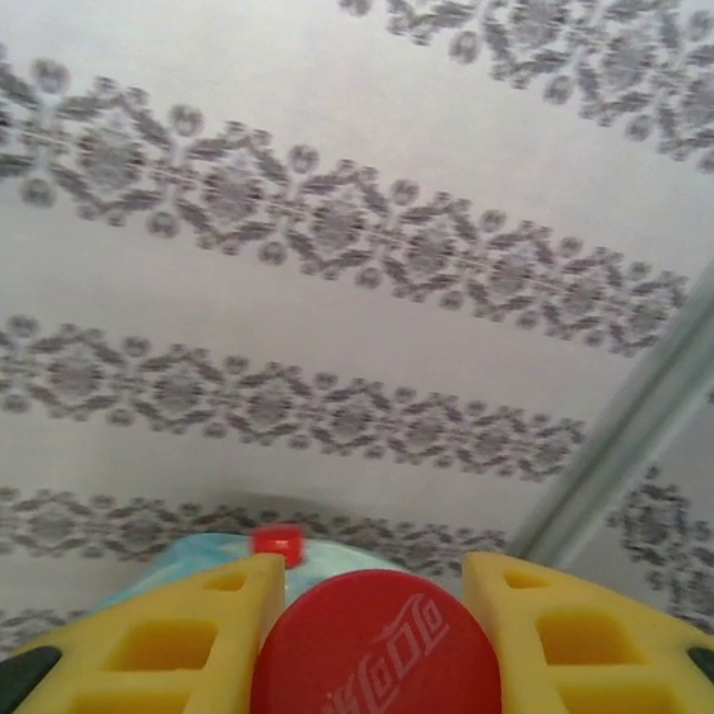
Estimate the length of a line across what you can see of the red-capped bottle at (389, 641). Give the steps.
Physical span ≈ 2.8 cm
Endpoints: (267, 641), (488, 641)
Apparent span = 488 - 267 = 221 px
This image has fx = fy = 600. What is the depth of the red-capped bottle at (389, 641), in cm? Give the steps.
Depth = focal length × physical span / apparent span = 600 × 2.8 / 221 = 7.6 cm
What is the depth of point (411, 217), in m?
0.340
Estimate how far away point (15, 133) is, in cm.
27.1
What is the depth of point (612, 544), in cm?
48.4
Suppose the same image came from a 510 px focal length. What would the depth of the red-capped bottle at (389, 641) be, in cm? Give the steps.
Depth = focal length × physical span / apparent span = 510 × 2.8 / 221 = 6.5 cm
